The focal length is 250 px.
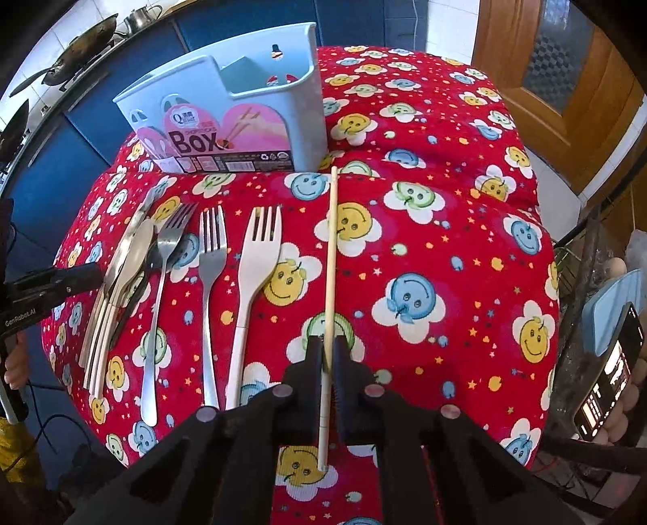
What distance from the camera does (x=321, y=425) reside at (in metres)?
0.109

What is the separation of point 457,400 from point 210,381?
0.140 metres

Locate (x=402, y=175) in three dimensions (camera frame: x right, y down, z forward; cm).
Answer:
(6.1, -8.1, 17.3)

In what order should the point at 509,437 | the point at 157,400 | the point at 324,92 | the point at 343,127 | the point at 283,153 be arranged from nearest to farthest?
the point at 509,437 < the point at 157,400 < the point at 283,153 < the point at 343,127 < the point at 324,92

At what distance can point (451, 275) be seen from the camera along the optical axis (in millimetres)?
132

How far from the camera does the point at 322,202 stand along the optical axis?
0.160 m

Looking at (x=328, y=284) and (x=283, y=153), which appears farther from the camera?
(x=283, y=153)

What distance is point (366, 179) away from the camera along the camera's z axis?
163mm

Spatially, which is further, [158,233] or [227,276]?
[158,233]

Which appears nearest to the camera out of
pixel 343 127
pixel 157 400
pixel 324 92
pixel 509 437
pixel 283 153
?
pixel 509 437

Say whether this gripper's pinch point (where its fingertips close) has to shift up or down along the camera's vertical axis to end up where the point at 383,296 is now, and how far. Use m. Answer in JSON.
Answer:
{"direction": "up", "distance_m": 0.028}

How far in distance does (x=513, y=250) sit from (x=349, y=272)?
115 mm

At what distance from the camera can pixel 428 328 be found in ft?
0.406

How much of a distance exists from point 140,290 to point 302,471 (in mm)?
173

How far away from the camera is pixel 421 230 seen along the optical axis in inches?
5.67

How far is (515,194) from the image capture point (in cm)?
16.3

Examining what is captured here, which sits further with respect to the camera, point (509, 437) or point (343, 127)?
point (343, 127)

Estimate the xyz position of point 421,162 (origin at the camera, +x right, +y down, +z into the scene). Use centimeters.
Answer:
(8.3, -10.1, 18.4)

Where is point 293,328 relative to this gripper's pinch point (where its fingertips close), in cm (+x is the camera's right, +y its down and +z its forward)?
(-1.8, -1.0, 0.5)

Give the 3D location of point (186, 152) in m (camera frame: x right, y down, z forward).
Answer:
(-0.123, -0.114, 0.174)

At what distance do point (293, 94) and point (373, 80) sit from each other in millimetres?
170

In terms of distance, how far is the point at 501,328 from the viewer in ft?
0.383

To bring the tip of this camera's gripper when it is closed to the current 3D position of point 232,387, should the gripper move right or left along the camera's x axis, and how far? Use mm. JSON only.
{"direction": "left", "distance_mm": 52}

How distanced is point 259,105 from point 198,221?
98 mm

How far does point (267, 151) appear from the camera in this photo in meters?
0.166

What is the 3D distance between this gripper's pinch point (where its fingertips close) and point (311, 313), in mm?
21

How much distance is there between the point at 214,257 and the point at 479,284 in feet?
0.564
